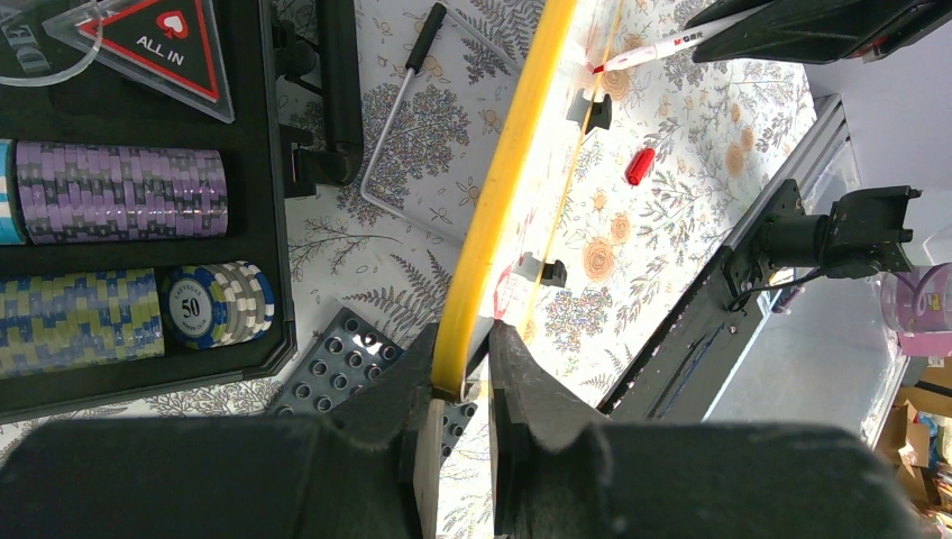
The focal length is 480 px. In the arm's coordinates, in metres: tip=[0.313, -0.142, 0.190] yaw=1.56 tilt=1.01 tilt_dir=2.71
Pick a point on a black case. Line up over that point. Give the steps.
Black case: pixel (97, 109)
Where the gripper would land: (315, 306)
Offset right in the picture ~ -0.106 m
Offset up in the picture ~ 0.088 m
Picture right, in the arm's axes = (cos(yaw), sin(yaw)) = (cos(1.56), sin(1.56)) = (0.011, 1.000)
Picture up, in the arm's axes = (-sin(yaw), cos(yaw)) = (-1.000, 0.011)
Move = offset right * picture right + offset up * picture up = -0.106 * (0.011, 1.000) + 0.088 * (-1.000, 0.011) = (-0.089, -0.105) m
Goal = tip + move = (0.313, -0.142) + (-0.089, -0.105) = (0.224, -0.247) m
Distance to move = sqrt((-0.089)**2 + (-0.105)**2) = 0.138 m
Lined up before the move (within 0.02 m)? 0.138 >= 0.02, so no
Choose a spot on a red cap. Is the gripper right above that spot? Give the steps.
Red cap: pixel (642, 160)
Where the gripper would land: (315, 306)
Offset right in the picture ~ 0.305 m
Offset up in the picture ~ 0.134 m
Picture right, in the arm's axes = (cos(yaw), sin(yaw)) = (cos(1.56), sin(1.56)) = (0.011, 1.000)
Picture up, in the arm's axes = (-sin(yaw), cos(yaw)) = (-1.000, 0.011)
Move = offset right * picture right + offset up * picture up = 0.305 * (0.011, 1.000) + 0.134 * (-1.000, 0.011) = (-0.131, 0.306) m
Goal = tip + move = (0.313, -0.142) + (-0.131, 0.306) = (0.182, 0.164) m
Distance to move = sqrt((-0.131)**2 + 0.306**2) = 0.333 m
Lined up (within 0.02 m)? 0.333 >= 0.02, so no
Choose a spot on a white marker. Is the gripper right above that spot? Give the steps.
White marker: pixel (688, 38)
Where the gripper would land: (315, 306)
Offset right in the picture ~ 0.155 m
Offset up in the picture ~ 0.150 m
Picture right, in the arm's axes = (cos(yaw), sin(yaw)) = (cos(1.56), sin(1.56)) = (0.011, 1.000)
Picture up, in the arm's axes = (-sin(yaw), cos(yaw)) = (-1.000, 0.011)
Move = offset right * picture right + offset up * picture up = 0.155 * (0.011, 1.000) + 0.150 * (-1.000, 0.011) = (-0.148, 0.157) m
Goal = tip + move = (0.313, -0.142) + (-0.148, 0.157) = (0.165, 0.015) m
Distance to move = sqrt((-0.148)**2 + 0.157**2) = 0.216 m
Lined up (within 0.02 m)? 0.216 >= 0.02, so no
